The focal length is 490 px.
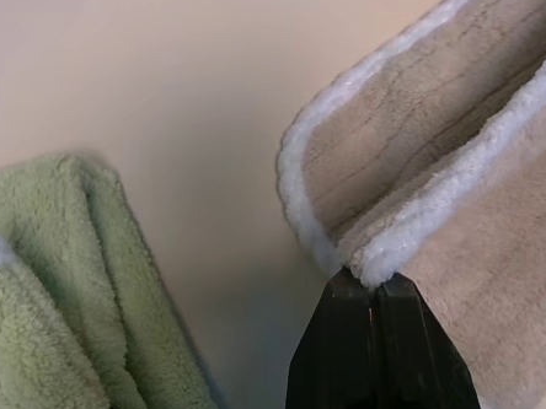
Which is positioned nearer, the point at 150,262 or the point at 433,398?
the point at 433,398

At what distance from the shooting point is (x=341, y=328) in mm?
85

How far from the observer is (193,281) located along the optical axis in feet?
0.577

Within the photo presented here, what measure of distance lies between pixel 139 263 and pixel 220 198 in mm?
36

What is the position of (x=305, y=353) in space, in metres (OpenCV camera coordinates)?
(0.006, 0.025, 0.081)

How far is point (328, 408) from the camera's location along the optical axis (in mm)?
69

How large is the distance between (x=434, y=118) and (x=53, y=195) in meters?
0.130

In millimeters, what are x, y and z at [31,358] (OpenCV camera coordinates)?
(-62, 40, 130)

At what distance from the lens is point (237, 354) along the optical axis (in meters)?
0.171

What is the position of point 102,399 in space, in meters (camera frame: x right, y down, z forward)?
(-0.045, 0.052, 0.130)

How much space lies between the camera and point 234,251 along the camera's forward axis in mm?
177

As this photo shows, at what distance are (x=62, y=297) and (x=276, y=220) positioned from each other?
0.073 meters

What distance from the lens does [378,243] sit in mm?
100

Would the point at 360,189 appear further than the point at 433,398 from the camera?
Yes

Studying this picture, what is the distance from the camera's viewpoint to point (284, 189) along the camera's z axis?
17.7cm

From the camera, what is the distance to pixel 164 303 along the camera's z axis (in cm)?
16.5

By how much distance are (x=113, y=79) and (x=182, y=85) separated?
0.087 ft

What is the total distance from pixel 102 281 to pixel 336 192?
0.272 ft

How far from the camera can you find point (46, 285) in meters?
0.146

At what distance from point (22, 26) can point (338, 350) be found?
0.185 meters

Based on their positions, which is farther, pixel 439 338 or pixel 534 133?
pixel 534 133
